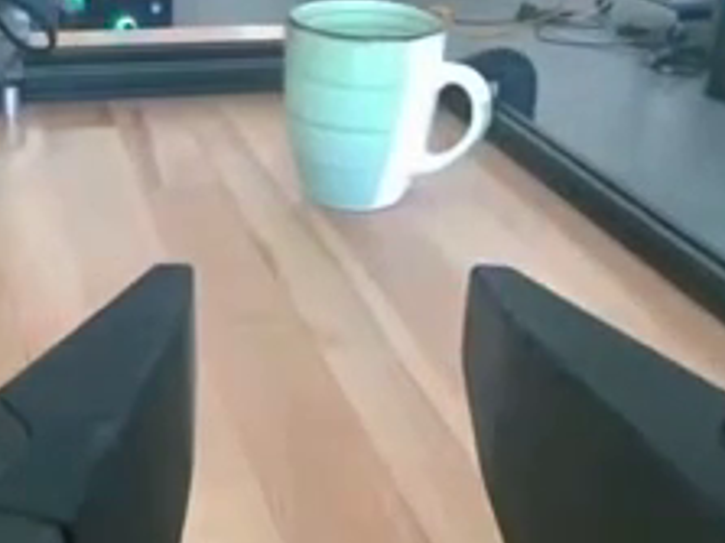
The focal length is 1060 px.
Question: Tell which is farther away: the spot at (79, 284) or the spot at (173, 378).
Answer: the spot at (79, 284)

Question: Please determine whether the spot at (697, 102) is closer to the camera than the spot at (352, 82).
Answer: no

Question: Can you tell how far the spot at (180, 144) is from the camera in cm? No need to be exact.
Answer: 69 centimetres

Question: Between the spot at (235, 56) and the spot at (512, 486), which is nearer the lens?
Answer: the spot at (512, 486)

